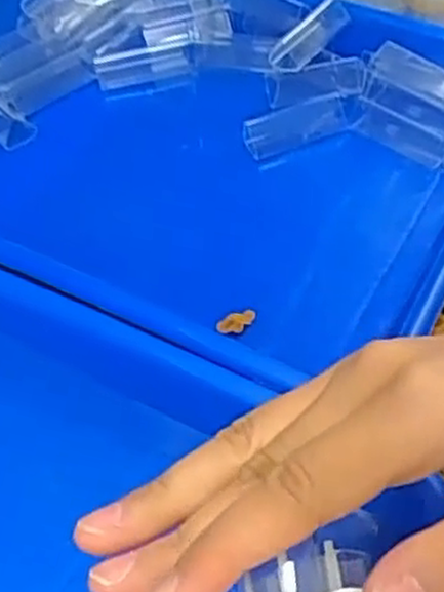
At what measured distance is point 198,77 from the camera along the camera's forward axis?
1.568 ft

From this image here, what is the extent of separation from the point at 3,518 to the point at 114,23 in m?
0.302

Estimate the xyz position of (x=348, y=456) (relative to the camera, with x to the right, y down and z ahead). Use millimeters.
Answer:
(30, 38, 188)

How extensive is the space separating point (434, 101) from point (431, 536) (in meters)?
0.304

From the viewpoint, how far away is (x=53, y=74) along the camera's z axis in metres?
0.488

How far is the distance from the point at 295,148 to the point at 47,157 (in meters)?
0.134

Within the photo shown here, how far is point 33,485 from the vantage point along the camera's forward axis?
33.1 centimetres

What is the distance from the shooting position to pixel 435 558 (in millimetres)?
178

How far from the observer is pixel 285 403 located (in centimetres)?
22.3

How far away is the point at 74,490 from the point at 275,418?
13.7cm

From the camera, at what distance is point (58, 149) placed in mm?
452

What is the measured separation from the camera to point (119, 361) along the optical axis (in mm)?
339

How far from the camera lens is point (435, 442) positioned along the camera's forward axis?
7.51 inches

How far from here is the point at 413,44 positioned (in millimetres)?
445

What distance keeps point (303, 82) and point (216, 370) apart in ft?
0.643

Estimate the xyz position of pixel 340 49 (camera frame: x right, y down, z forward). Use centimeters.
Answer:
(6.8, -13.8, 45.6)

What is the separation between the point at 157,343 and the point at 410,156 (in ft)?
0.593

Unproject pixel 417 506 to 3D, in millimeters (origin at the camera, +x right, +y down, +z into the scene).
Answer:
(52, 55, 208)
